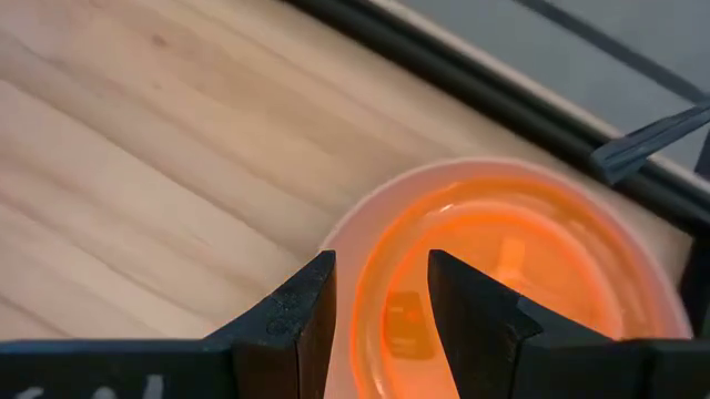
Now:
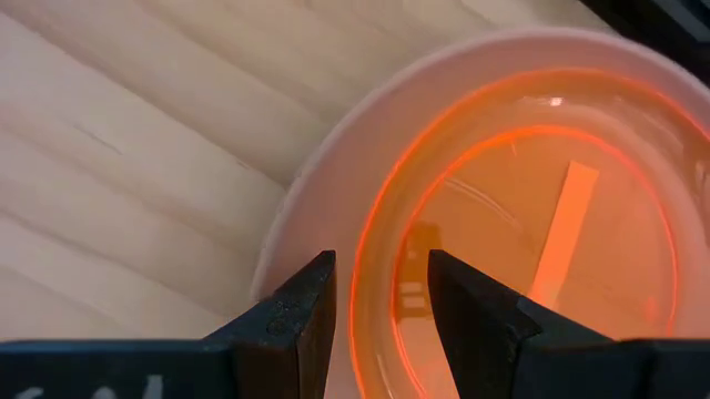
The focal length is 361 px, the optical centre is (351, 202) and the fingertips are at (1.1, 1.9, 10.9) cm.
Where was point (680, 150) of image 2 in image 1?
[581, 229]
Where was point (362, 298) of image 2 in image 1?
[359, 334]
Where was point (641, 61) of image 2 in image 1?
[542, 176]
